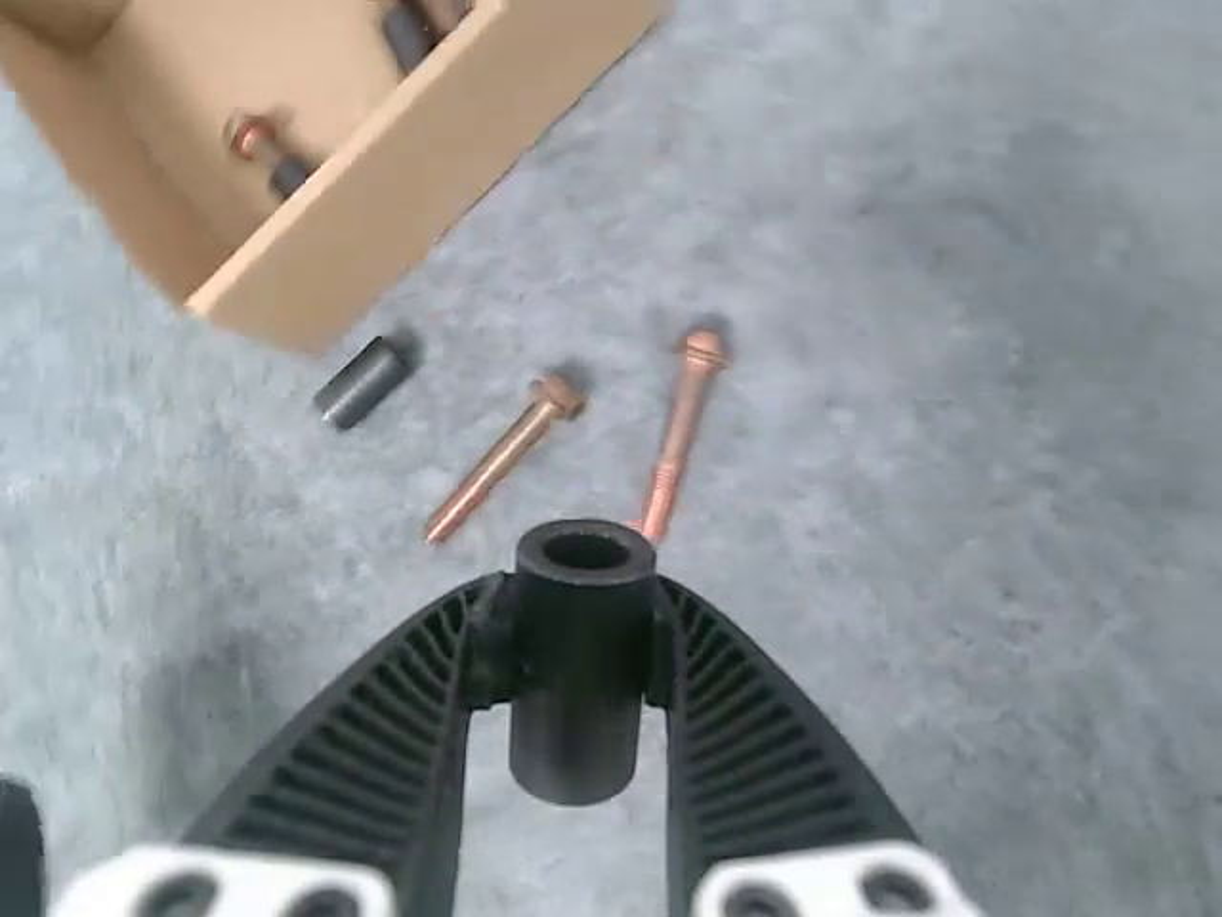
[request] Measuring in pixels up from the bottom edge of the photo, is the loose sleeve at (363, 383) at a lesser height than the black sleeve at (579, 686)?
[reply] no
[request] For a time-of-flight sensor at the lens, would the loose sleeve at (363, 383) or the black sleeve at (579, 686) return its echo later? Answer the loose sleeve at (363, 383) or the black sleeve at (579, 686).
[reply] the loose sleeve
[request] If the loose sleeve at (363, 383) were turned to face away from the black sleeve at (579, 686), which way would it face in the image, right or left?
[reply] left
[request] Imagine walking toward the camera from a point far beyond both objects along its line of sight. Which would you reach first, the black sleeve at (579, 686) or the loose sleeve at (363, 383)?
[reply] the loose sleeve
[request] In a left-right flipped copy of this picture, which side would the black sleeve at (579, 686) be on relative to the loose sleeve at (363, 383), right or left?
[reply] left
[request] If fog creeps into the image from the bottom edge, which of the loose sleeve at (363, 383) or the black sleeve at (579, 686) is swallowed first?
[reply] the black sleeve
